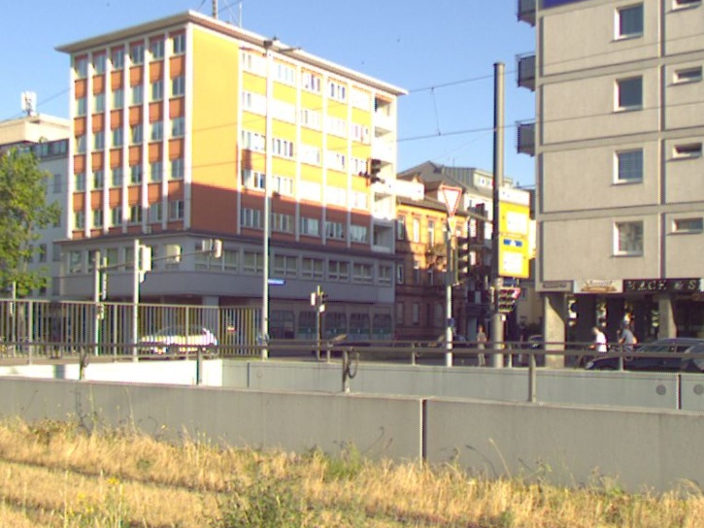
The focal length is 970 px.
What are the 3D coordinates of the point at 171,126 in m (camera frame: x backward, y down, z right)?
(-67.21, -9.25, -12.64)

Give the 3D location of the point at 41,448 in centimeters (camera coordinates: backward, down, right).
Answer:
(-1052, 199, -345)

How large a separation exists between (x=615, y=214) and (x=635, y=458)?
106ft

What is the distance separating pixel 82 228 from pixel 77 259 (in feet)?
7.54

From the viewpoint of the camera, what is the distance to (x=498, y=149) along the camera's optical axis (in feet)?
123

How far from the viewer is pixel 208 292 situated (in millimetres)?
66415

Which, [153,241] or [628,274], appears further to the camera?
[153,241]

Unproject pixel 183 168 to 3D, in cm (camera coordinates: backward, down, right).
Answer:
(-6580, -629, -1162)

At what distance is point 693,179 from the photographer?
1460 inches

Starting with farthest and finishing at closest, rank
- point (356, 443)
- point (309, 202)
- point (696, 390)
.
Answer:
1. point (309, 202)
2. point (696, 390)
3. point (356, 443)

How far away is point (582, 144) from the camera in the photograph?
131 ft

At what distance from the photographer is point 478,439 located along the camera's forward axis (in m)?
8.53

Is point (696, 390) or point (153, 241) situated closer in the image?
point (696, 390)

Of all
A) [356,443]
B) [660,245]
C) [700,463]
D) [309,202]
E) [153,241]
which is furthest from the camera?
[309,202]

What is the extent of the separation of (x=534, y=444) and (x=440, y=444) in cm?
90

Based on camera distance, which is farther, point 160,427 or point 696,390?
point 696,390

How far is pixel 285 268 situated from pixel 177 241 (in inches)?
443

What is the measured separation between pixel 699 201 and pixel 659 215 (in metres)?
1.55

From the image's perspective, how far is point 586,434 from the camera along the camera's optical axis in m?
8.01

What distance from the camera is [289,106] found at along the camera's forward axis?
75.5 meters

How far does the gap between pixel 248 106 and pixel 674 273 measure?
136ft

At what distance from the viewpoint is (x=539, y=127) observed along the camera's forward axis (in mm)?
40965

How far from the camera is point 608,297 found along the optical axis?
45588 millimetres
